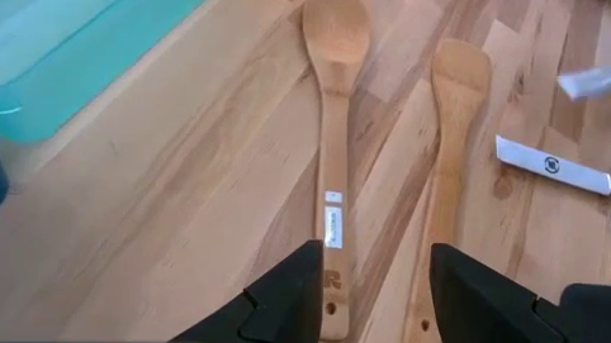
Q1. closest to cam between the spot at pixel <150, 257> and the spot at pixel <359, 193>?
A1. the spot at pixel <150, 257>

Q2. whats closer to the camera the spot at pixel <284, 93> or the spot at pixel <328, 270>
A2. the spot at pixel <328, 270>

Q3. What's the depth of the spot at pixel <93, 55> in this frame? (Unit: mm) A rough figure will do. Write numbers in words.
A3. two hundred fifty-seven millimetres

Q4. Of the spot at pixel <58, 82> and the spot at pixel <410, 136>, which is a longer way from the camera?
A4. the spot at pixel <410, 136>

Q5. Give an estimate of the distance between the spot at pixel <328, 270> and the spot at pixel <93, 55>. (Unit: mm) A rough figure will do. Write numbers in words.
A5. one hundred ninety-four millimetres

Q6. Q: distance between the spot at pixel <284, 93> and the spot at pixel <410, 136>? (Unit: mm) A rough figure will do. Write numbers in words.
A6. one hundred ten millimetres

